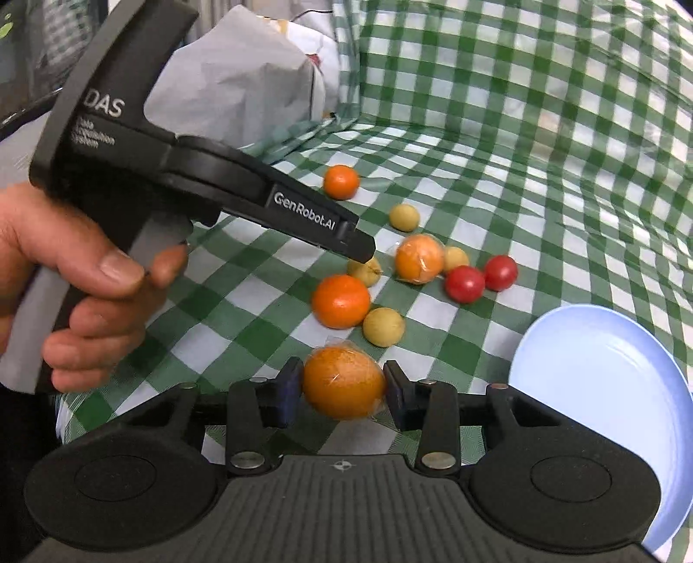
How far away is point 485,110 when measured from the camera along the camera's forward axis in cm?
45.1

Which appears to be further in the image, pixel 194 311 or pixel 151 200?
pixel 194 311

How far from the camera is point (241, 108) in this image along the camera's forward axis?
0.343 m

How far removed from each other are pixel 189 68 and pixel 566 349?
49.7cm

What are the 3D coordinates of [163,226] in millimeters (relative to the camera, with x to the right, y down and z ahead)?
(-79, -28, 123)

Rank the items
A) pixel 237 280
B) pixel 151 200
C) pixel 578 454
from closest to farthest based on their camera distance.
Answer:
pixel 578 454
pixel 151 200
pixel 237 280

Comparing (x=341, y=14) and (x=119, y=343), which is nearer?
(x=119, y=343)

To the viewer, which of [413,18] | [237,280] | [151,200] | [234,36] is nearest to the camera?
[151,200]

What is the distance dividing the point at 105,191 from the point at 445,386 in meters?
0.144

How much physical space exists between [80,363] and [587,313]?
1.219ft

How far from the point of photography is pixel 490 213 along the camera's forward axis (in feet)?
1.189

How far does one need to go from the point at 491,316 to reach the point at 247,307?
209 millimetres

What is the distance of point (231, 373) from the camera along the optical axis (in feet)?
0.724

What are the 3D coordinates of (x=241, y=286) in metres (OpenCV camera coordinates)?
(-0.088, -0.003, 0.269)

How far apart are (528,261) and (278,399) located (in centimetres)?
31.8

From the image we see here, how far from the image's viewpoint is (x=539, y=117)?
0.412 m

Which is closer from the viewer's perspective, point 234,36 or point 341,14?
point 234,36

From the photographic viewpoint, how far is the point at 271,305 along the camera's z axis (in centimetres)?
25.8

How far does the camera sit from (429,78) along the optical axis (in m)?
0.458

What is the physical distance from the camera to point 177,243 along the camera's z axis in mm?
133

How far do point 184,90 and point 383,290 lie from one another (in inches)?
12.11

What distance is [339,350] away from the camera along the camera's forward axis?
0.444ft

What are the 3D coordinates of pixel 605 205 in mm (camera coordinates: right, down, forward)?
(446, -144, 403)
